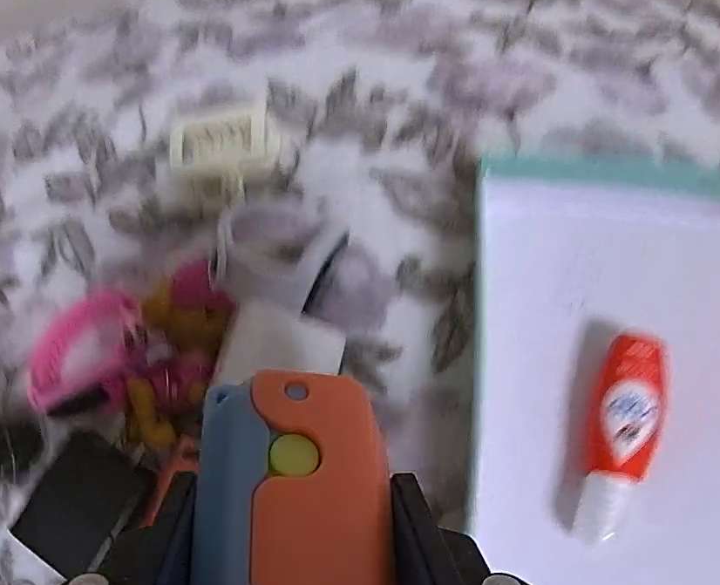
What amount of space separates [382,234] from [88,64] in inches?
11.75

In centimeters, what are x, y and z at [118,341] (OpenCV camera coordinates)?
(-11.1, 2.1, 23.0)

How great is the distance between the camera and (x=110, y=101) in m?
0.325

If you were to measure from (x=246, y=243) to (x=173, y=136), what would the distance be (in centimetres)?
10.1

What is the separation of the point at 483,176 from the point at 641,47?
0.593 ft

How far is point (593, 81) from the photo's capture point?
26.6 centimetres

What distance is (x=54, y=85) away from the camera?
0.358 meters

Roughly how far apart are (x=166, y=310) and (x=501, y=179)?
0.478 feet

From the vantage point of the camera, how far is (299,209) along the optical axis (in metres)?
0.221

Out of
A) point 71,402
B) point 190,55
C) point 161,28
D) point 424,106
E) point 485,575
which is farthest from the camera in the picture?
point 161,28

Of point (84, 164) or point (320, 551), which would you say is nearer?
point (320, 551)

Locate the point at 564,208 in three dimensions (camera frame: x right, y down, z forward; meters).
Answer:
(0.091, -0.038, 0.225)

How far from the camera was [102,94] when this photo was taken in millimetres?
333

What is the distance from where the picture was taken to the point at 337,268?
0.759 ft

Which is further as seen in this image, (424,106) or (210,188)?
(424,106)

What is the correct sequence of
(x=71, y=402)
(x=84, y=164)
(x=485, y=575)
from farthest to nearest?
(x=84, y=164) → (x=71, y=402) → (x=485, y=575)

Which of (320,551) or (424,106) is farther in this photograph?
(424,106)

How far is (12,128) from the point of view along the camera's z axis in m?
0.342

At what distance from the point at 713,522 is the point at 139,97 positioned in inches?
15.21

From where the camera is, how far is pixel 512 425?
18.7 cm

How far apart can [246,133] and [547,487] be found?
0.663 feet

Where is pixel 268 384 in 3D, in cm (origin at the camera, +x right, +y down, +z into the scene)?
(-2.0, 2.0, 11.3)

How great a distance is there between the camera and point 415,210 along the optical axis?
0.241 m
